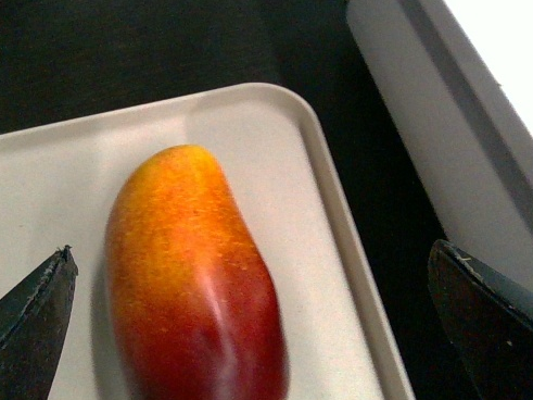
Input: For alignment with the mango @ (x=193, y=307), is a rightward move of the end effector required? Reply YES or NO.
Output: NO.
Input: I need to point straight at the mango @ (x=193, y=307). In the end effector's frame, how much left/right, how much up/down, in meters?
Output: The in-plane displacement from the gripper axis to the mango @ (x=193, y=307) amounts to 0.014 meters left and 0.039 meters down.
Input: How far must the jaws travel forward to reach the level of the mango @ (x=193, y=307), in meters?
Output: The approach depth from the fingertips to the mango @ (x=193, y=307) is about 0.020 meters.
